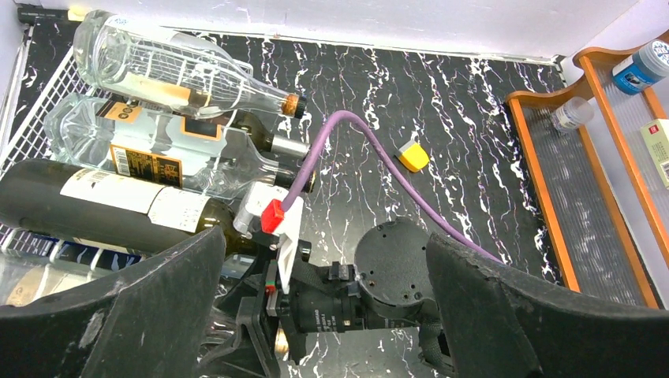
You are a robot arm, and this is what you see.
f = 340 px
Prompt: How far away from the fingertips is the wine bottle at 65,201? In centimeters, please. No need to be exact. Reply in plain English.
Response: It measures 29 centimeters.

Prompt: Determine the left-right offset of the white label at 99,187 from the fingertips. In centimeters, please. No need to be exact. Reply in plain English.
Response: That's 21 centimeters to the left.

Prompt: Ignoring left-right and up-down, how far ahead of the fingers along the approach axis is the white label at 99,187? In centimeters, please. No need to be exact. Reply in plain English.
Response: About 13 centimeters, forward only.

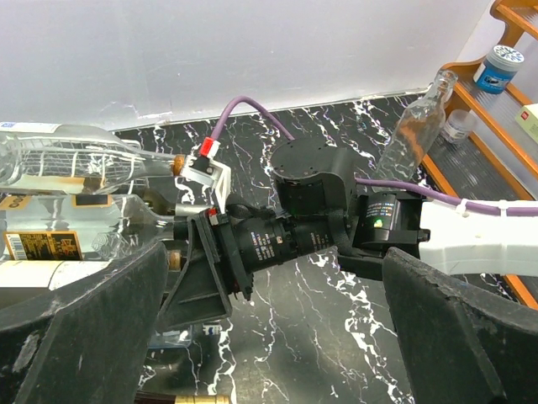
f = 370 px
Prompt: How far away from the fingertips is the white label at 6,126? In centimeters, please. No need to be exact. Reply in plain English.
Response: It measures 44 centimeters.

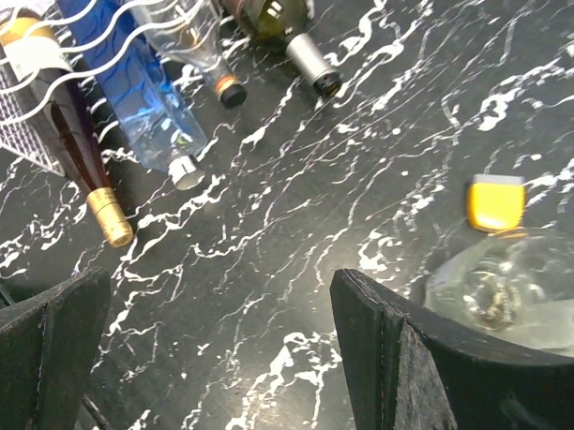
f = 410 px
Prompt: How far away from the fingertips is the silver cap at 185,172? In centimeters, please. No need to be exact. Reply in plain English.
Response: It measures 28 centimeters.

